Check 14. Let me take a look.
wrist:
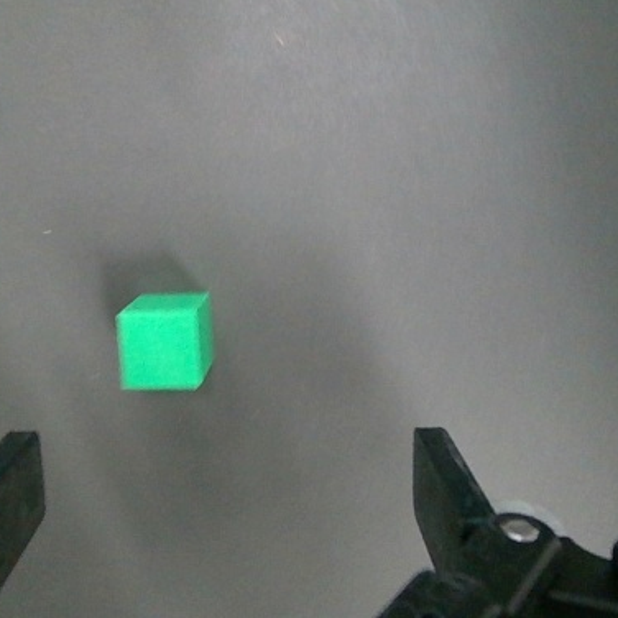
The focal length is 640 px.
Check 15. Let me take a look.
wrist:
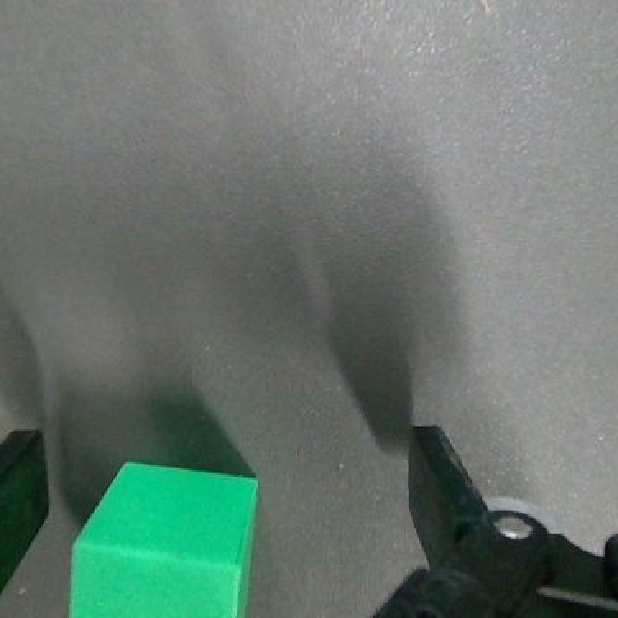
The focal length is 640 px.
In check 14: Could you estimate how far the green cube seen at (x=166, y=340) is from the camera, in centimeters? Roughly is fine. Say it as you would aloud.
Twenty-eight centimetres.

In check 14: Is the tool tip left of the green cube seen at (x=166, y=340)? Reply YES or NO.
NO.

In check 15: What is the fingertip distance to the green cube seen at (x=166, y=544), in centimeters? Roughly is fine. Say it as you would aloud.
Four centimetres.

